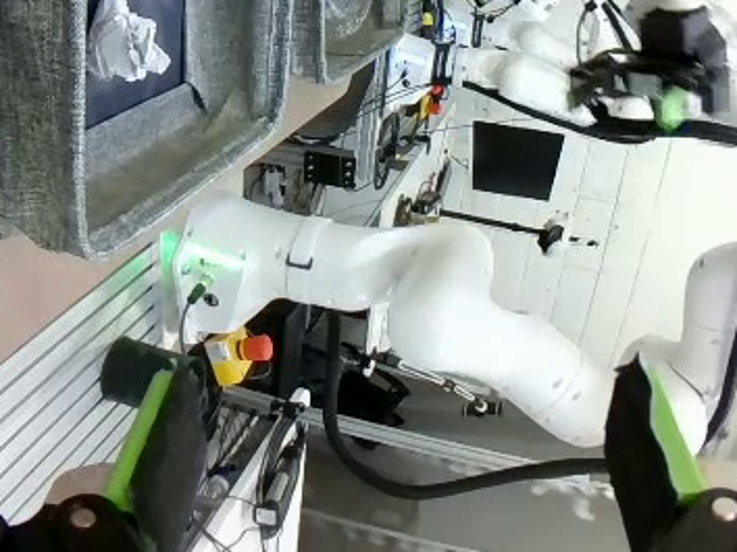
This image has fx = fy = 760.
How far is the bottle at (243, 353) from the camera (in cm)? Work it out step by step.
Actual span ≈ 9.1 cm
Edge pixels: (213, 365), (271, 343)
Apparent span = sqrt((271 - 213)^2 + (365 - 343)^2) = 62 px
Depth = focal length * actual span / apparent span = 760 * 9.1 / 62 = 111.5 cm
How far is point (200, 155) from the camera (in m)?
0.536
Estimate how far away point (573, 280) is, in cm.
378.8
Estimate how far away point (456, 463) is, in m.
3.877
